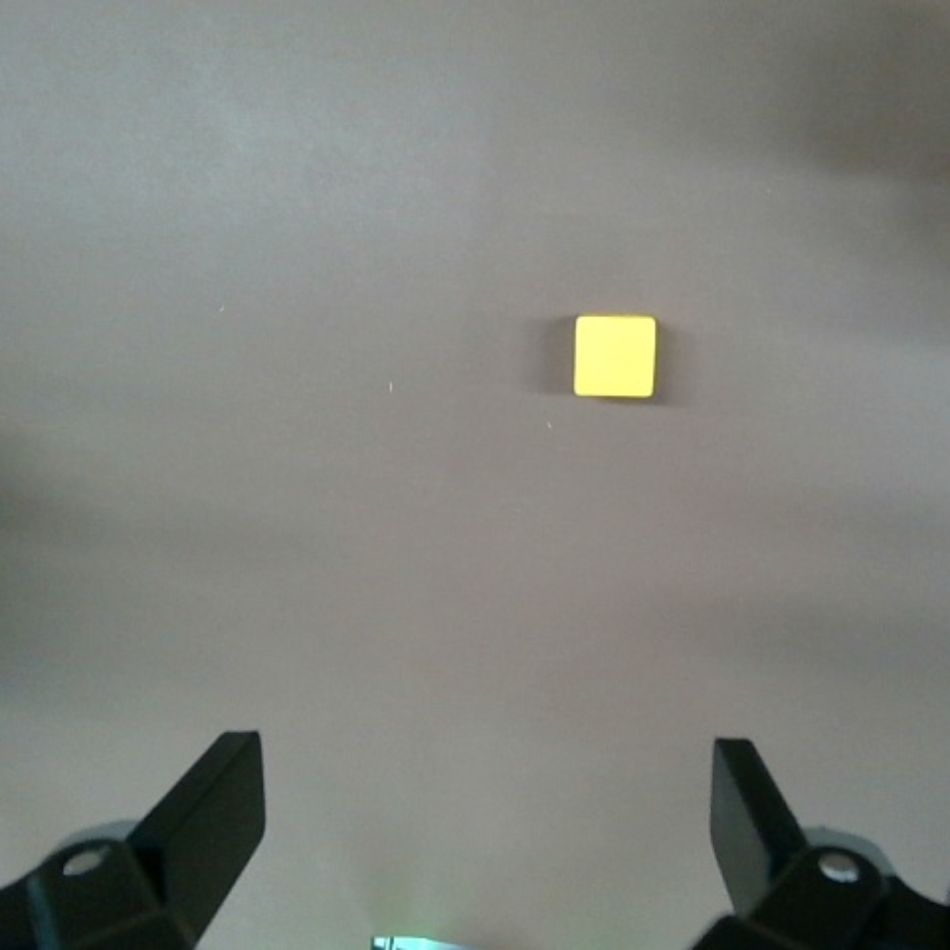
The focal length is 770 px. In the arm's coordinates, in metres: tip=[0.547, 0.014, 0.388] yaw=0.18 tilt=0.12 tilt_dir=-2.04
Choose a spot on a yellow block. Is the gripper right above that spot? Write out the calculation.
Yellow block: pixel (612, 345)
Spot straight below the gripper: (565, 444)
Offset right in the image ~ 0.031 m
Offset up in the image ~ 0.072 m
Image right, in the arm's axes = (cos(yaw), sin(yaw)) = (cos(0.18), sin(0.18)) = (0.984, 0.179)
Image up, in the arm's axes = (-sin(yaw), cos(yaw)) = (-0.179, 0.984)
Move = offset right * image right + offset up * image up = 0.031 * (0.984, 0.179) + 0.072 * (-0.179, 0.984) = (0.018, 0.076) m
Target = tip + move = (0.547, 0.014) + (0.018, 0.076) = (0.565, 0.090) m
Length of the move = sqrt(0.018**2 + 0.076**2) = 0.078 m
Lined up (within 0.02 m)? 0.078 >= 0.02, so no
